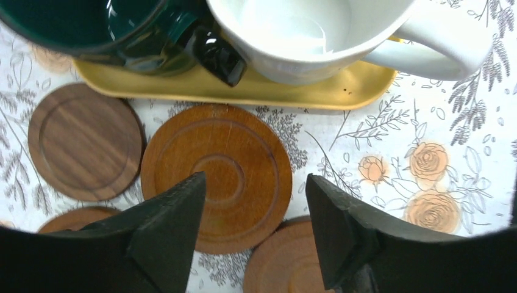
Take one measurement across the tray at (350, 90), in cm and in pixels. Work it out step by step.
Actual span: about 20.1 cm
Edges: (87, 83), (389, 85)
Span in the image = sqrt((389 - 87)^2 + (85 - 83)^2) = 302 px
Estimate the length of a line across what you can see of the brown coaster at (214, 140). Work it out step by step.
Actual span: about 10.8 cm
Edges: (166, 122), (274, 230)
Span in the image = sqrt((274 - 166)^2 + (230 - 122)^2) = 153 px
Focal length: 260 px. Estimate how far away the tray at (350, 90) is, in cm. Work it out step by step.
Distance = focal length * actual span / span in the image = 260 * 20.1 / 302 = 17.3 cm
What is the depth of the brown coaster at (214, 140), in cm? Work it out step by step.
Distance = focal length * actual span / span in the image = 260 * 10.8 / 153 = 18.4 cm
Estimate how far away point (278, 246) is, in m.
0.190
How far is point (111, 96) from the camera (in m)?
0.188
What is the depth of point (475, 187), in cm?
18.5
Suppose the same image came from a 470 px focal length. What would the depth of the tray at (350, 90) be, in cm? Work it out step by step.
Distance = focal length * actual span / span in the image = 470 * 20.1 / 302 = 31.3 cm
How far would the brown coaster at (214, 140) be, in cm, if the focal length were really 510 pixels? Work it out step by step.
Distance = focal length * actual span / span in the image = 510 * 10.8 / 153 = 36.0 cm
